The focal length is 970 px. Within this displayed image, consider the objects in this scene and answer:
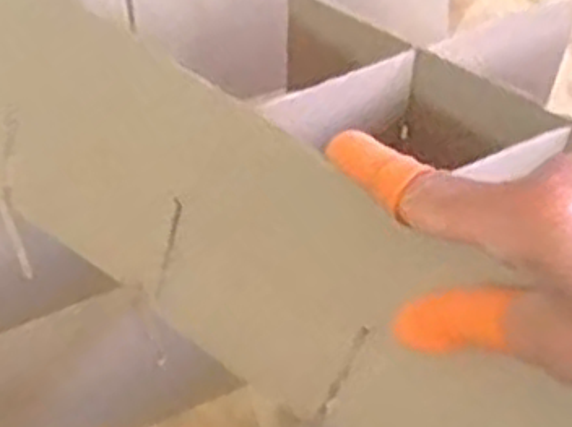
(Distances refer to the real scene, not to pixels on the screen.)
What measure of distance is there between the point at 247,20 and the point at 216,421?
26.5 centimetres

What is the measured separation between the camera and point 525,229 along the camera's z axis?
0.928 ft

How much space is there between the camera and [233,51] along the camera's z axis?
2.142 feet

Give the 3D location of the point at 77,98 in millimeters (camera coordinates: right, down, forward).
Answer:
(-85, -47, 398)

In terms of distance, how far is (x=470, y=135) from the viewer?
53.6 cm

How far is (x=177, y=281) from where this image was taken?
41.8 centimetres

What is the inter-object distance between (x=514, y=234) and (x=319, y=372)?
0.14 meters

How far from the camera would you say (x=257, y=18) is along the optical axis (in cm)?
64.5

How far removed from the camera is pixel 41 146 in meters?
0.43

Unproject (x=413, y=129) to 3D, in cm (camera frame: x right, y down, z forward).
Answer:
(7.4, -4.8, 57.0)

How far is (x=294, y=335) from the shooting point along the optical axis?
1.308ft

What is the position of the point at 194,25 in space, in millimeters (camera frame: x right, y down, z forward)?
(-59, -120, 632)

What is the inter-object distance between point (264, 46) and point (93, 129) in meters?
0.28

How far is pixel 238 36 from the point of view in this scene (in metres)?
0.65

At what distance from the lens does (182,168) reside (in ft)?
1.26
